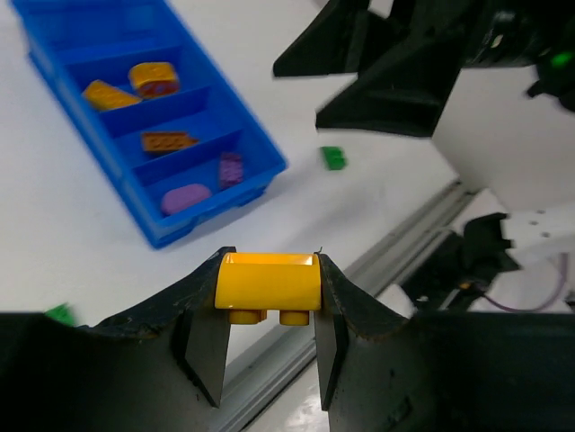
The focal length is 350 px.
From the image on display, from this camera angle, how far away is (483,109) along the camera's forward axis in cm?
72.4

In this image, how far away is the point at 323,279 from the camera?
109 mm

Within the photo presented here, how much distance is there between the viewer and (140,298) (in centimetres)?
40.8

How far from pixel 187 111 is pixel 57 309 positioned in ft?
1.046

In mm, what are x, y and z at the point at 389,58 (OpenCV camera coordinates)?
(59, -92, 202)

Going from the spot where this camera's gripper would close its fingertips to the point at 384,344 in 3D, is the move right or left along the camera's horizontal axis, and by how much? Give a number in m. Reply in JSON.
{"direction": "right", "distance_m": 0.018}

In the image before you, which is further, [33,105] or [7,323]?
[33,105]

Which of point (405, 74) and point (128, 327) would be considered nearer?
point (128, 327)

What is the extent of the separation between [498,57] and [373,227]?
413 millimetres

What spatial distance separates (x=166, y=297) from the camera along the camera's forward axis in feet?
0.300

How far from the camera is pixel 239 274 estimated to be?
11.1 centimetres

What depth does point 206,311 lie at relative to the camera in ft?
0.303

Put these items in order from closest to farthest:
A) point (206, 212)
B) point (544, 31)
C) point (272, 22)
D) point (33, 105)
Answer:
point (544, 31)
point (206, 212)
point (33, 105)
point (272, 22)

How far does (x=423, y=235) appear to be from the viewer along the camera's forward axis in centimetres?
66.0

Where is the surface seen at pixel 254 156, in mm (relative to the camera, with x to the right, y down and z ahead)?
(-47, -91, 512)

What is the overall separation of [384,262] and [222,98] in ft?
1.205

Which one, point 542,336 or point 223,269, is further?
point 223,269

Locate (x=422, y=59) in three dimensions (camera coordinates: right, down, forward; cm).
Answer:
(7.7, -9.1, 20.0)

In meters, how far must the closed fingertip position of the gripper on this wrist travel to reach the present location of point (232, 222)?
0.358

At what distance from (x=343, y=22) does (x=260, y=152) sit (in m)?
0.257

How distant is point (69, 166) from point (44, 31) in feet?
0.623

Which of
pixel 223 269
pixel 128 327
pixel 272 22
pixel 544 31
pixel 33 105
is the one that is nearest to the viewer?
pixel 128 327

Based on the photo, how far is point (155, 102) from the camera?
46.8 centimetres

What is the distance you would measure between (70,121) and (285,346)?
407 millimetres

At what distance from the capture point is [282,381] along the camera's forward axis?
0.439 m

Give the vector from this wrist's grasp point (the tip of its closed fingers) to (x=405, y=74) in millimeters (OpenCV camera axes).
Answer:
(75, -101, 54)

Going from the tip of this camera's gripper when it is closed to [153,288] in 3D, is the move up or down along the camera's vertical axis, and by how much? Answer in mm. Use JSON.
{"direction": "down", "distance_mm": 65}
